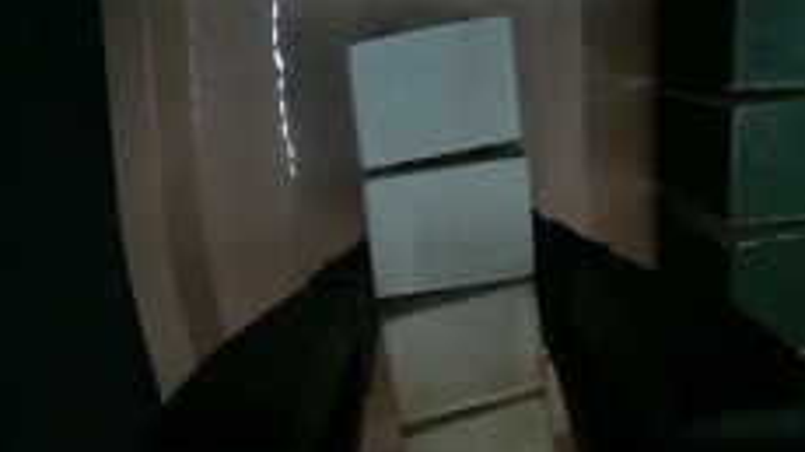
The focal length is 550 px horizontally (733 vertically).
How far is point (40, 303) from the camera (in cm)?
15.8
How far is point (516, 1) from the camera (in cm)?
14.5
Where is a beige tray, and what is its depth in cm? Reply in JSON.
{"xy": [204, 96], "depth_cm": 14.8}
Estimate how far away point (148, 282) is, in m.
0.147
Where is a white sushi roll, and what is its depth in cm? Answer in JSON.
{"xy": [442, 183], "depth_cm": 11.4}
